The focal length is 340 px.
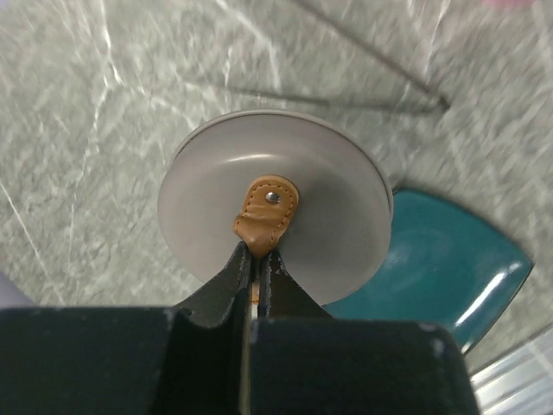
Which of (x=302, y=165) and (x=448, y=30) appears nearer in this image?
(x=302, y=165)

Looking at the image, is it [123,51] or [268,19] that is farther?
[123,51]

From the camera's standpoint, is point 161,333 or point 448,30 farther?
point 448,30

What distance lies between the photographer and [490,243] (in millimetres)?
356

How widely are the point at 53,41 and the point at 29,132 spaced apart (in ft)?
0.378

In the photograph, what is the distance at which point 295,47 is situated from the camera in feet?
1.174

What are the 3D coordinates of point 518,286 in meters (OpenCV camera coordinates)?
(0.262, 0.083, 0.360)

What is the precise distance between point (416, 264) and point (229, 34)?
32.6cm

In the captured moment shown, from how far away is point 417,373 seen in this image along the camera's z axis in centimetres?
3.0

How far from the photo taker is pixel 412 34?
13.41 inches

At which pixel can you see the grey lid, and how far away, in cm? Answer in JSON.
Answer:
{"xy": [328, 225], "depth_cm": 13.4}

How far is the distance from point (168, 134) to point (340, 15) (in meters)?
0.229

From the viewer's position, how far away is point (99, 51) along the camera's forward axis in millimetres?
386

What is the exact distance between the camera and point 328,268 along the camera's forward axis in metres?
0.149

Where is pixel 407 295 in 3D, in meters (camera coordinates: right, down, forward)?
(0.151, 0.098, 0.384)

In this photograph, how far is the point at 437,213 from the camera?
14.06 inches

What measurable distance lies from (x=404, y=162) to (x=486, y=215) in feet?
0.355

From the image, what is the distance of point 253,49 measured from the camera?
14.33 inches
